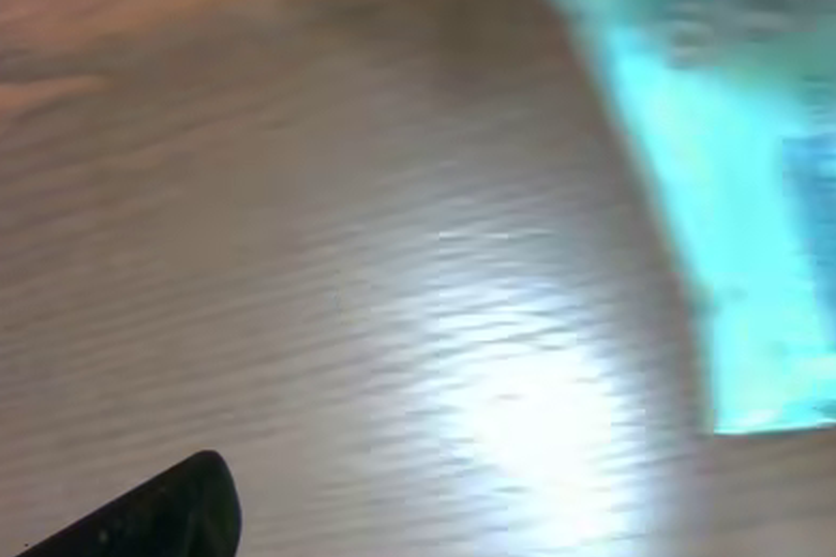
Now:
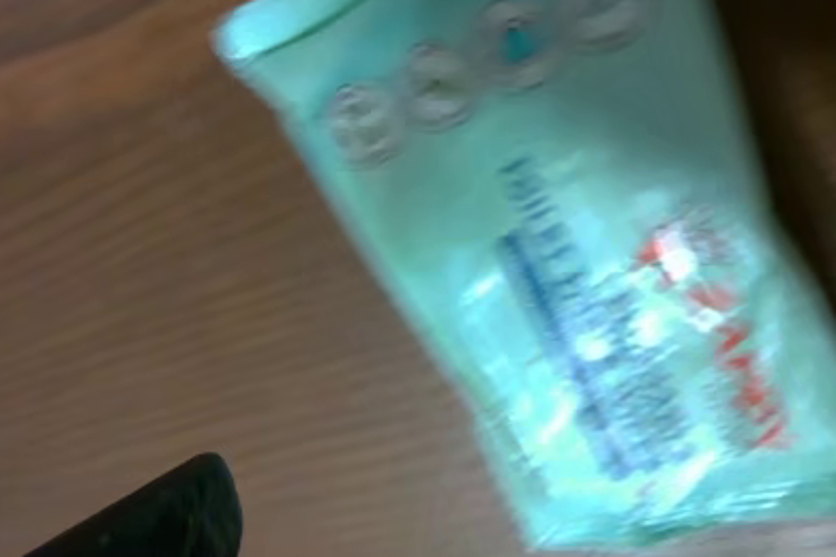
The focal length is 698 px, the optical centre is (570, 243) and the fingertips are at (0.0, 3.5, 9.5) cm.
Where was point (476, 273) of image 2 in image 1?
[751, 170]
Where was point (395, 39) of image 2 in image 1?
out of view
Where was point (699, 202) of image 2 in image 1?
out of view
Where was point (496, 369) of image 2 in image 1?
[743, 259]
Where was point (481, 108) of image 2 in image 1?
[806, 23]
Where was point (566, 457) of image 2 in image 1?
[795, 339]
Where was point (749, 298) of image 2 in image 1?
out of view
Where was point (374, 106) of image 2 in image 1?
[695, 14]
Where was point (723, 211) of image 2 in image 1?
out of view
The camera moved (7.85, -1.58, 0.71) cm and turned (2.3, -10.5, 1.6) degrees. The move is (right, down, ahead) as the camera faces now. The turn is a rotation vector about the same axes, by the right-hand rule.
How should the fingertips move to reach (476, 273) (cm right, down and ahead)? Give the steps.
Same point in image 1: (751, 170)
Lens distortion: small
Without the rotation = (751, 170) rotated by (-2.3, 10.5, -1.6) degrees = (893, 187)
Shift in x = 893 - 476 = 417 px
Pixels from centre = 893 - 570 = 323 px
Depth = (focal length · move right - pixels from centre · move ahead) / shift = (698 · 7.85 - 323 · 0.71) / 417 = (5479.3 - 229.33) / 417 = 5249.97 / 417 = 12.6 cm
Right of the camera = (x - centre x) · depth / focal length = (476 - 570) · 12.6 / 698 = -1.7 cm
Down from the camera = (y - centre y) · depth / focal length = (273 - 243) · 12.6 / 698 = 0.5 cm
From the fingertips = (right, down, depth) - fingertips = (-1.7, 0.5, 12.6) - (0.0, 3.5, 9.5) = (-1.7, -3.0, 3.1) cm
Between the fingers? no
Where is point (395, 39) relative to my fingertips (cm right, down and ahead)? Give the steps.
Same point in image 1: out of view, so can't triangulate
Depth by eye ≈ 11.3 cm
Right of the camera = (x - centre x) · depth / focal length = (395 - 570) · 11.3 / 698 = -2.8 cm
Down from the camera = (y - centre y) · depth / focal length = (39 - 243) · 11.3 / 698 = -3.3 cm
From the fingertips = (right, down, depth) - fingertips = (-2.8, -3.3, 11.3) - (0.0, 3.5, 9.5) = (-2.8, -6.8, 1.8) cm
Between the fingers? no
